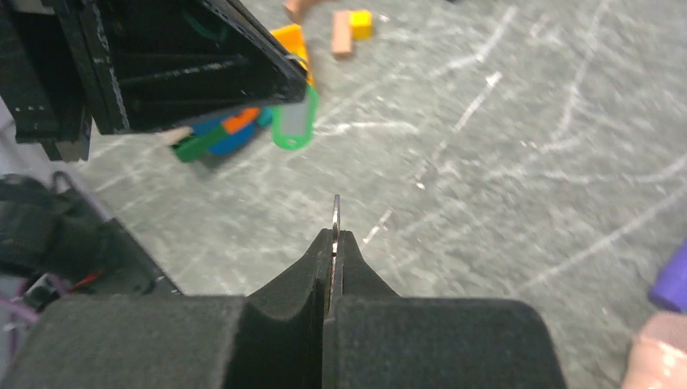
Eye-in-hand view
[request] depth of pixel x=554, y=203
Answer in inches.
[reply] 13.9
[request] Along the viewing direction, how far away is pixel x=549, y=211, in inches?
[reply] 13.8
[request] How far back from the lens is pixel x=603, y=113, in inches?
[reply] 14.9
[request] Depth to pixel x=395, y=176, please. Answer in inches.
[reply] 15.5
[request] How far is pixel x=547, y=322 from where the picture was taken, in inches?
[reply] 12.4
[request] Checking: how far is pixel x=370, y=152 from my camera right now, in inches?
[reply] 16.2
